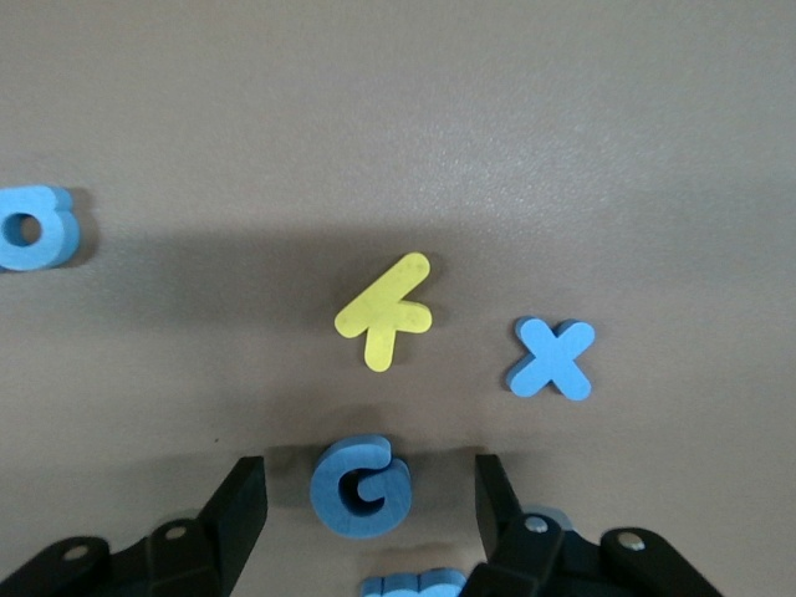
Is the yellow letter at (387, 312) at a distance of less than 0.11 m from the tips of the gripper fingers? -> Yes.
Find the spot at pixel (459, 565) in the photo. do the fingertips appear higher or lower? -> Higher.
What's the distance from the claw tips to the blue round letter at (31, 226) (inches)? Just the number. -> 5.2
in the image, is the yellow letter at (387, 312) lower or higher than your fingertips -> Higher.
